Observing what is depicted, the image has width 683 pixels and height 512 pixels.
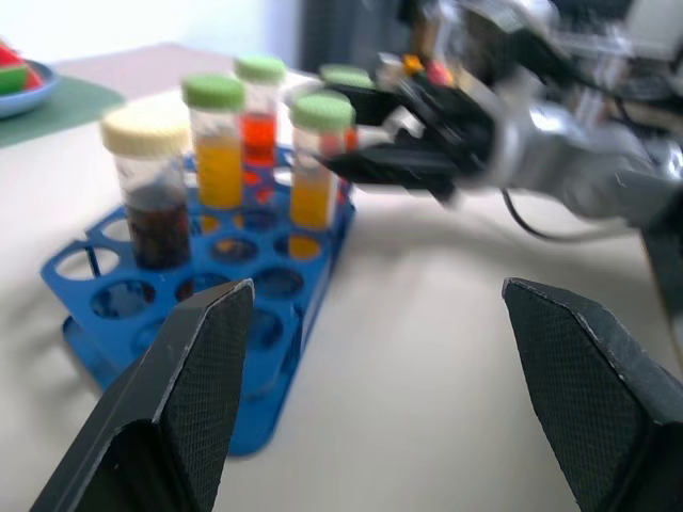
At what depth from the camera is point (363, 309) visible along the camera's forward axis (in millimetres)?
274

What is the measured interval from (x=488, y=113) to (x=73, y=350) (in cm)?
27.6

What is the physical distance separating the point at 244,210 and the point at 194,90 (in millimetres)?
78

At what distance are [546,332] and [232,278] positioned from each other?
168 mm

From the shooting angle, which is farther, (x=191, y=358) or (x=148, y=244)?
(x=148, y=244)

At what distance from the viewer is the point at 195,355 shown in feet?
0.22

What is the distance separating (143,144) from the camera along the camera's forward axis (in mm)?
176

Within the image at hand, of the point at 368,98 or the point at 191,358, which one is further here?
the point at 368,98

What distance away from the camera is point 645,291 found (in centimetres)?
33.3

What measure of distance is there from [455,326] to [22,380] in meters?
0.24

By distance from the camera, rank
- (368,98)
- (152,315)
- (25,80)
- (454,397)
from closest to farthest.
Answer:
1. (152,315)
2. (454,397)
3. (368,98)
4. (25,80)

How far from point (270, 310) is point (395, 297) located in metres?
0.11

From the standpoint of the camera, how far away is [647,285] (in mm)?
341

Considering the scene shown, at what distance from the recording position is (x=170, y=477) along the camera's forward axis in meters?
0.06

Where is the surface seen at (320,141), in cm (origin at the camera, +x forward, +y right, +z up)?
(23.1, -1.2, 6.4)

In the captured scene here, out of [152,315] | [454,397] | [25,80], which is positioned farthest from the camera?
[25,80]

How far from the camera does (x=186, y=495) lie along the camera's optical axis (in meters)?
0.06

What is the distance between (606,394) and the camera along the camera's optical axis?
65 millimetres

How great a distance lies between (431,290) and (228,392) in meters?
0.23

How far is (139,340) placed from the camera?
18.2cm

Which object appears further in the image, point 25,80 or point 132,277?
point 25,80

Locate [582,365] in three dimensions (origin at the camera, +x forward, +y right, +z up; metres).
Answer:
(0.071, 0.041, -0.018)

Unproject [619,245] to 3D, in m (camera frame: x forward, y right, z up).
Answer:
(0.389, 0.259, 0.012)
